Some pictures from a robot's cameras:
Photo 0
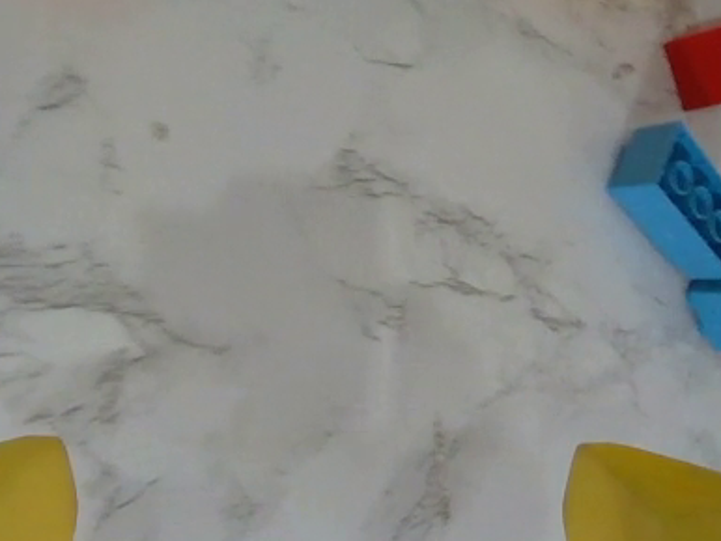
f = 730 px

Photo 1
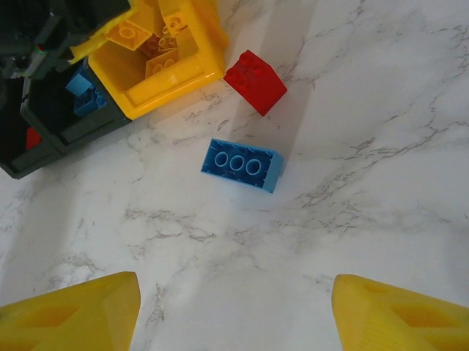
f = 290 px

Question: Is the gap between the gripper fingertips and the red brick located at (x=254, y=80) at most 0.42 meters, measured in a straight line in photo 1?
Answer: Yep

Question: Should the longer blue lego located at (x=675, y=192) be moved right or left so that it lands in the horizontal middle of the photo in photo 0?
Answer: Left

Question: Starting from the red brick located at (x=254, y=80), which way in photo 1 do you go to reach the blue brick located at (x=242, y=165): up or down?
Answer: Down

